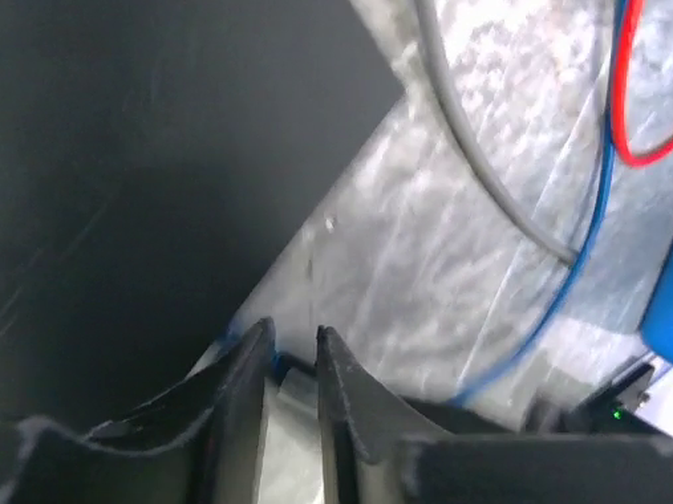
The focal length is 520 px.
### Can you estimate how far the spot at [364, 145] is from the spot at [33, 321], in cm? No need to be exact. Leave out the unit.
12

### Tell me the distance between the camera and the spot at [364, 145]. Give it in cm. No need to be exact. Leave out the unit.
19

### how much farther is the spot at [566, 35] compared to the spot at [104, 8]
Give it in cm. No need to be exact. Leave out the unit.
12

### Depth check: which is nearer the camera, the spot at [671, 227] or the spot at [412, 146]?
spot at [412, 146]

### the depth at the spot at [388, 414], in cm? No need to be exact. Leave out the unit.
8

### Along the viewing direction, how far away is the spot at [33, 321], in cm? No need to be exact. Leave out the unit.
13

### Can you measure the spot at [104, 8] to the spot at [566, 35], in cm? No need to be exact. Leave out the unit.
20

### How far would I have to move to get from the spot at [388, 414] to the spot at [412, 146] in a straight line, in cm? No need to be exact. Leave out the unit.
14

